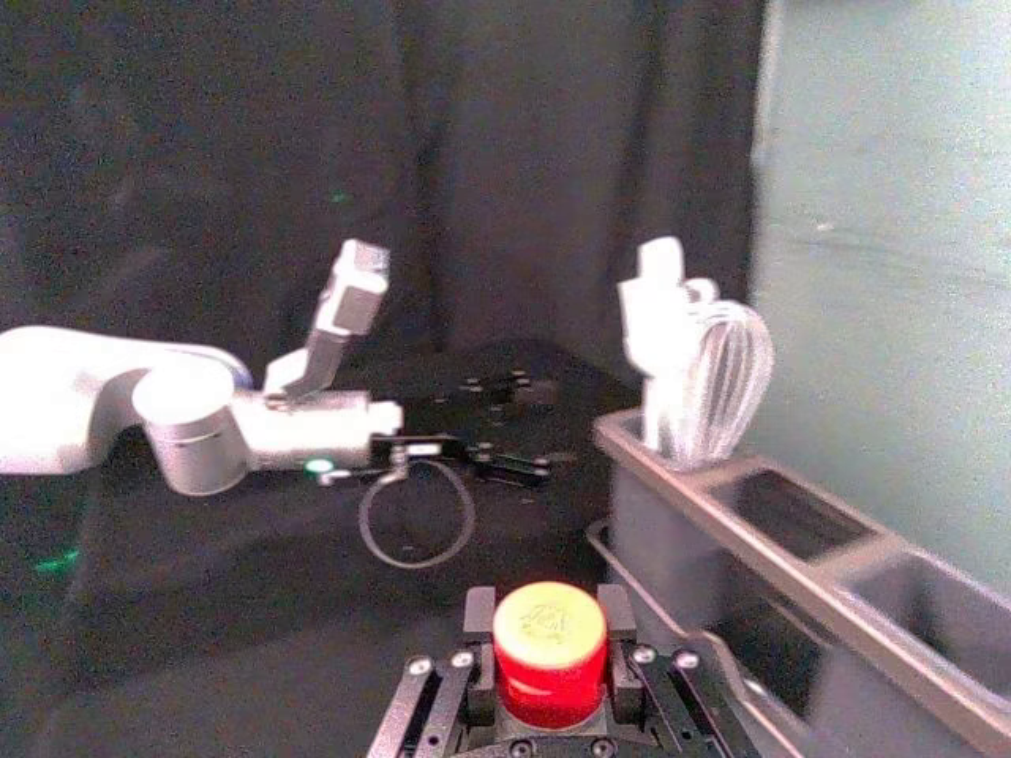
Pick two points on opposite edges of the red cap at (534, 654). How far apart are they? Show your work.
Physical span ≈ 2.2 cm
Opposite edges: (496, 654), (605, 654)
Span in the image = 605 − 496 = 109 px
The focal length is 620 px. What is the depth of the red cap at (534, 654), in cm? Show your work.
Distance = focal length × physical span / span in the image = 620 × 2.2 / 109 = 12.5 cm
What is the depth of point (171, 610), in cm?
45.1
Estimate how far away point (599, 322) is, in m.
0.991
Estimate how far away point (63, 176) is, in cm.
69.3
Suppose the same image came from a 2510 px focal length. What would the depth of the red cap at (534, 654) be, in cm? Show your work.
Distance = focal length × physical span / span in the image = 2510 × 2.2 / 109 = 50.7 cm
